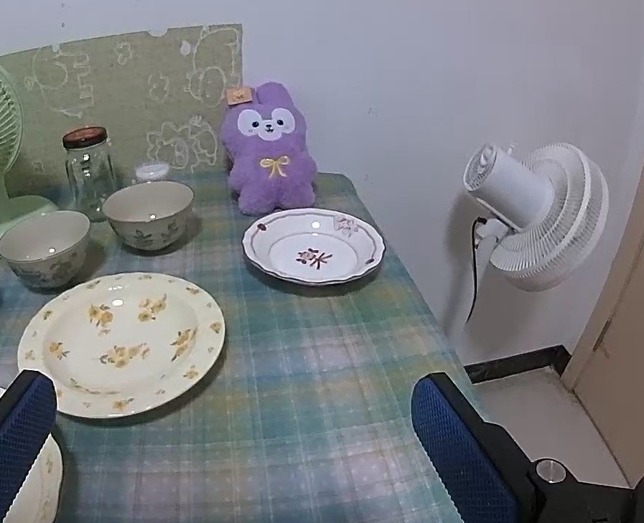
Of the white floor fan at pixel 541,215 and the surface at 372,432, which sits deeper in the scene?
white floor fan at pixel 541,215

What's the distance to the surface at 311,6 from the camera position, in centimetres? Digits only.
64.7

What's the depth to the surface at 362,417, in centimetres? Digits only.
36.3

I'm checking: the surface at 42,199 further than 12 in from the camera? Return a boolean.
True

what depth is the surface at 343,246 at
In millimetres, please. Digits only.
580

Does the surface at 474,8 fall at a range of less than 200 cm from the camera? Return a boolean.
True

